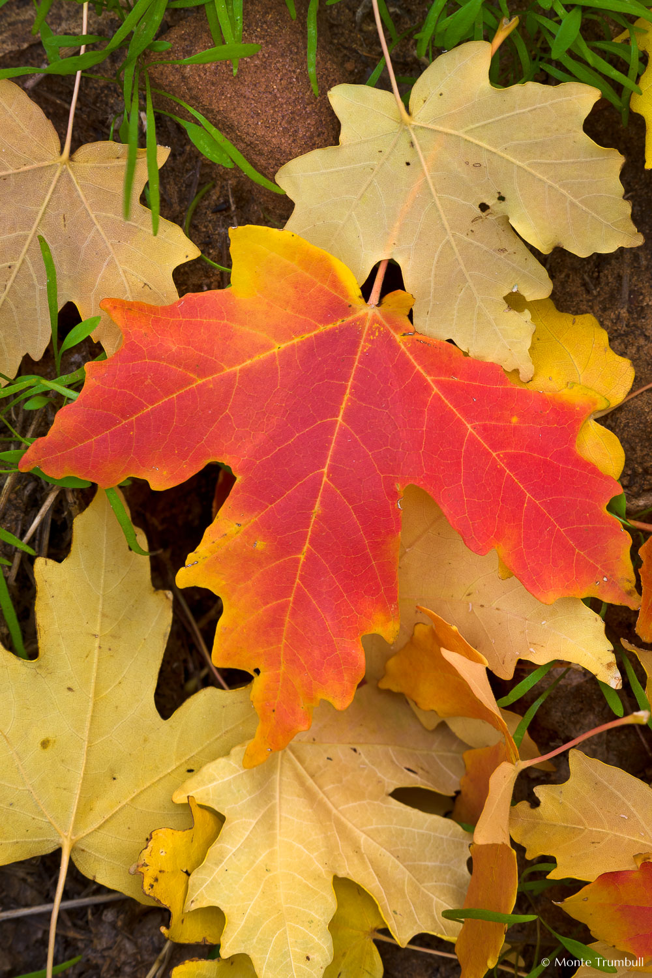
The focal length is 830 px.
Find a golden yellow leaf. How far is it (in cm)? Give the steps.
Position in the image: (461, 193)
Edges: (280, 170), (632, 223)
Apparent size = sqrt((632 - 280)^2 + (223 - 170)^2) = 356 px
Physical size: about 5.9 cm
Distance from the camera = focal length * physical size / apparent size = 830 * 5.9 / 356 = 13.8 cm
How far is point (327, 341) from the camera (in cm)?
13.5
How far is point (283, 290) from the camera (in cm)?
13.4
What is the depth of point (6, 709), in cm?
14.4
